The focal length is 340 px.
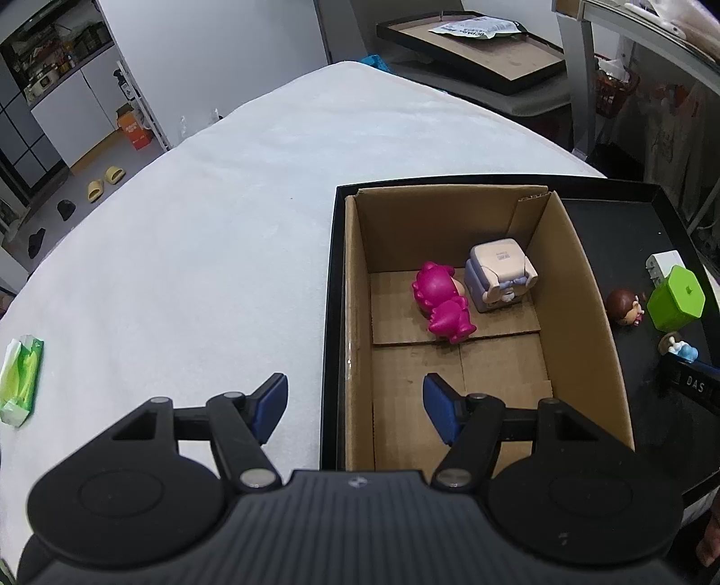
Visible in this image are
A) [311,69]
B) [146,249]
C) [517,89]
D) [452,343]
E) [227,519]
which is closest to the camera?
[227,519]

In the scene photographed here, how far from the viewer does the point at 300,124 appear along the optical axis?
18.76 inches

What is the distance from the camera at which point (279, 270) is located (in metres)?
0.327

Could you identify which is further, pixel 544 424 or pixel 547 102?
pixel 547 102

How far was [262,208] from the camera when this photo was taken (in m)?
0.382

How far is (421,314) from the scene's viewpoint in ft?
0.866

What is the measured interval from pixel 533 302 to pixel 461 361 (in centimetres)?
8.0

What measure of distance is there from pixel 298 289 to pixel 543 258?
0.215 metres

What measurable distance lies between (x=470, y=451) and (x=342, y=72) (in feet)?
2.286

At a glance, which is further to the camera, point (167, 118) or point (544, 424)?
point (167, 118)

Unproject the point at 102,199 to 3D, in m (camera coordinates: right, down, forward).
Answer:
(-1.369, -0.547, 1.373)

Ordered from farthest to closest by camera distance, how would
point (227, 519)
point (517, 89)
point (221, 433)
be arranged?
point (517, 89) > point (221, 433) > point (227, 519)

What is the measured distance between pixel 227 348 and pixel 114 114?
2.550 metres

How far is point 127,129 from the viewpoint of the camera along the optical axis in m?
1.466

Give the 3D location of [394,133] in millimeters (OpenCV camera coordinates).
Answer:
(53, -231, 422)

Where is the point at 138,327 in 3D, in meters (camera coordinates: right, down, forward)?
(-0.245, 0.031, 0.322)

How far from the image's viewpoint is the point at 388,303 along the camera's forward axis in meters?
0.274

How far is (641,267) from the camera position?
257 mm

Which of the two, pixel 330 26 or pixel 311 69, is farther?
pixel 311 69

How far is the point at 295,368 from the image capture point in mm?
270

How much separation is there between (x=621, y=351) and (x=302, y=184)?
0.393 meters

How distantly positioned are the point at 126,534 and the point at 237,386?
0.798 feet

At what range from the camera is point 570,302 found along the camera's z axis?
7.50 inches
